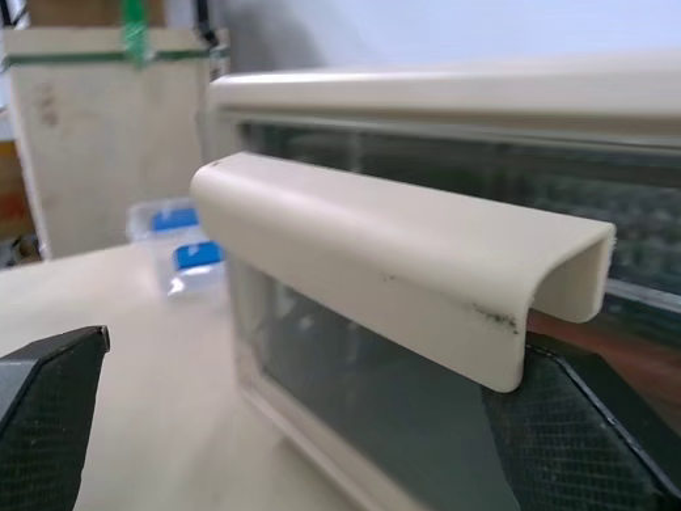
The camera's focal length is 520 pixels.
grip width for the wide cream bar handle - 37 mm
